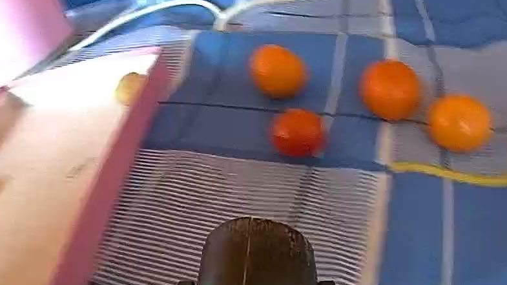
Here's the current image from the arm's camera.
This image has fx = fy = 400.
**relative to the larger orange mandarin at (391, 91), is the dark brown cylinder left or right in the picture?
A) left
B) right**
A

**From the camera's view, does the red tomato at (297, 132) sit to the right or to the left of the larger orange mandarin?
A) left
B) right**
A

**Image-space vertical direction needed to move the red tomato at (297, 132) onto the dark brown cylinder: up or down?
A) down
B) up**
A

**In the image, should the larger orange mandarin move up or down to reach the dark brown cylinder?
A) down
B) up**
A

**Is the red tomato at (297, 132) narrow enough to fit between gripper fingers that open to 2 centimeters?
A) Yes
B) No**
B

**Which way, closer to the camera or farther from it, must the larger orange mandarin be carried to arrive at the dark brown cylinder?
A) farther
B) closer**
B

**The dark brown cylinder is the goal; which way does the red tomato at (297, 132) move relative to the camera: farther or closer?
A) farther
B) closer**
B

